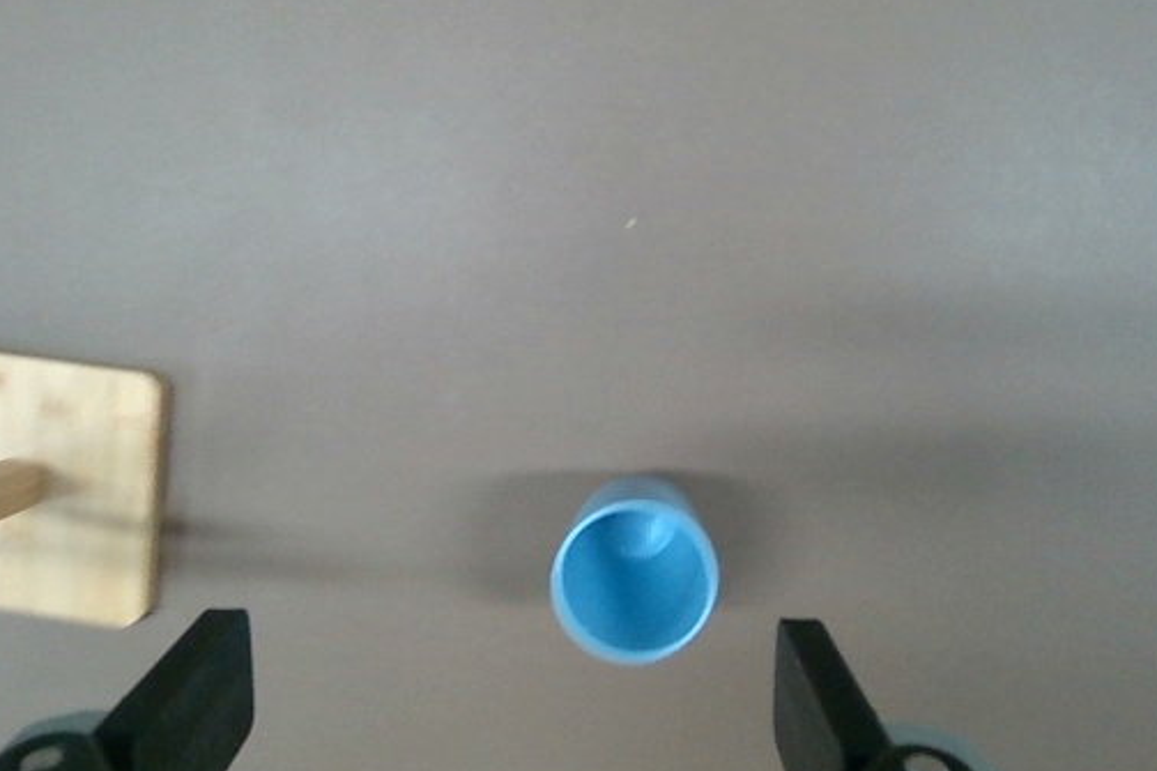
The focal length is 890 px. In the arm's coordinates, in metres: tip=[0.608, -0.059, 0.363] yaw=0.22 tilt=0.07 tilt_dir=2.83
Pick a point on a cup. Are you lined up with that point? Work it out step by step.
Cup: pixel (633, 585)
Spot straight below the gripper: (593, 402)
Offset right in the picture ≈ 0.022 m
Offset up in the picture ≈ -0.102 m
Picture right, in the arm's axes = (cos(yaw), sin(yaw)) = (cos(0.22), sin(0.22)) = (0.976, 0.218)
Picture up, in the arm's axes = (-sin(yaw), cos(yaw)) = (-0.218, 0.976)
Move = offset right × picture right + offset up × picture up = 0.022 × (0.976, 0.218) + (-0.102) × (-0.218, 0.976) = (0.044, -0.095) m
Target = tip + move = (0.608, -0.059) + (0.044, -0.095) = (0.652, -0.154) m
Distance to move = √(0.044² + (-0.095)²) = 0.105 m
Lined up (within 0.02 m)? 0.105 ≥ 0.02, so no
